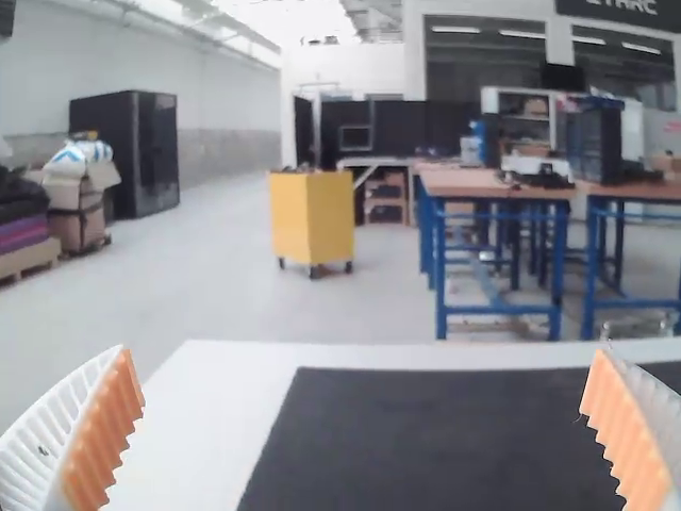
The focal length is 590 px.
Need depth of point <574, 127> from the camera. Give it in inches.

Maybe 116.8 in.

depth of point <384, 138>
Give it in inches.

261.1 in or so.

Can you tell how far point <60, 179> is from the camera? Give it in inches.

199.8 in or so.

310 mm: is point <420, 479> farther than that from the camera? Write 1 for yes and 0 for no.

1

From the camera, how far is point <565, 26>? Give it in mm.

The camera is 6179 mm from point <565, 26>.

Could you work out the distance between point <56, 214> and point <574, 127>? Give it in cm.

About 481.8 cm.

